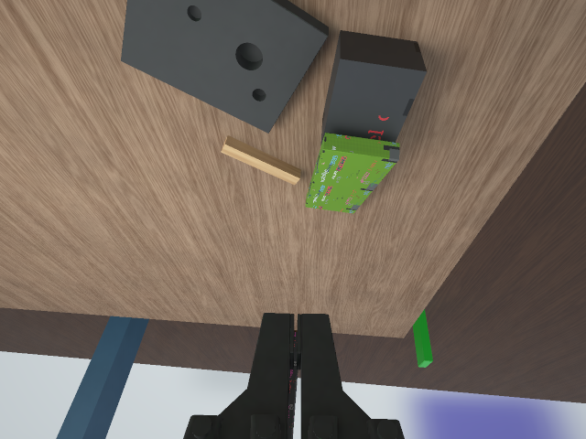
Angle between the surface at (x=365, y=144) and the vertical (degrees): 21
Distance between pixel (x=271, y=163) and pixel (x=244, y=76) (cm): 9
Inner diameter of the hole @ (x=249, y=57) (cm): 2
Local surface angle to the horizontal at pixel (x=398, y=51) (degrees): 90
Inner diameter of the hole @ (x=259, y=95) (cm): 1
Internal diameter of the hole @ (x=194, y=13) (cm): 1
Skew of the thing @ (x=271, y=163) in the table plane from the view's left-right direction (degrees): 29
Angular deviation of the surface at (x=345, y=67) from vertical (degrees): 90
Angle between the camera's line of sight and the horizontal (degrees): 37
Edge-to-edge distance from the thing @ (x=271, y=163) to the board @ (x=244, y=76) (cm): 3
